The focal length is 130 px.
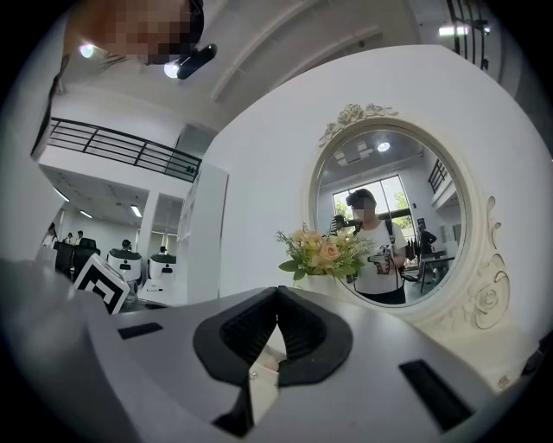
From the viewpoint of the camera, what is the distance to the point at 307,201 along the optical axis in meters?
0.445

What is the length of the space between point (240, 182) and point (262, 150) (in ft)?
0.950

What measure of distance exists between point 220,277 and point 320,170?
974 millimetres

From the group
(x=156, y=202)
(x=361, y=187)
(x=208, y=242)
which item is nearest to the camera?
(x=361, y=187)

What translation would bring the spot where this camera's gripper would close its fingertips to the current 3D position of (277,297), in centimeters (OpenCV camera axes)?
(0.8, 0.8, -0.8)

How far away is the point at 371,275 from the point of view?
0.961 feet

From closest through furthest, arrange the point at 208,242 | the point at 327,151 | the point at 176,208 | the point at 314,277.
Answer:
the point at 314,277, the point at 327,151, the point at 208,242, the point at 176,208

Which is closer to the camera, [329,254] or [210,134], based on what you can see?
[329,254]

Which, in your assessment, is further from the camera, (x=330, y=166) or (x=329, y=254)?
(x=330, y=166)

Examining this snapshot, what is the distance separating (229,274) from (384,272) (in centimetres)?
85.3

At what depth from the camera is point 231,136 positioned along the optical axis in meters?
1.530

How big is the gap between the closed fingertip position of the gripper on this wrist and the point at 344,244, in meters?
0.229

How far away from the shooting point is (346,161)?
41.5 centimetres

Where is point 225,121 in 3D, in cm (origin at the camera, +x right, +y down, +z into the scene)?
(-187.5, -370.3, 391.9)

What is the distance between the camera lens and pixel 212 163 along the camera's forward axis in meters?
1.939

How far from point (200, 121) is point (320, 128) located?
486.1 cm

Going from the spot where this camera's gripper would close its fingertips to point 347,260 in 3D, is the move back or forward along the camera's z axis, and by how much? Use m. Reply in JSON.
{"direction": "forward", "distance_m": 0.168}

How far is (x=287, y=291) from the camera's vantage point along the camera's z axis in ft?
0.316

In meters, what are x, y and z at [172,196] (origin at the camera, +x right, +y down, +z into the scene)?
(-2.424, -0.594, 2.527)

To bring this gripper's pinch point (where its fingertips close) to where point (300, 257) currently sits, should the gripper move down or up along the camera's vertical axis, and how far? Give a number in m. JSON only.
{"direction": "down", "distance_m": 0.028}

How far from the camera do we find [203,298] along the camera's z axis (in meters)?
0.804

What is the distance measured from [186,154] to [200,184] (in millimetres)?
3178

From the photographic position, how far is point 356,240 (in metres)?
0.277

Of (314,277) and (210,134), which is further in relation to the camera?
(210,134)

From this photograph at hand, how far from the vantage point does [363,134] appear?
375 millimetres

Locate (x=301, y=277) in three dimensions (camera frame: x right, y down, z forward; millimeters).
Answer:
(54, 120, 270)

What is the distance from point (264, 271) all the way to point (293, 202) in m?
0.343
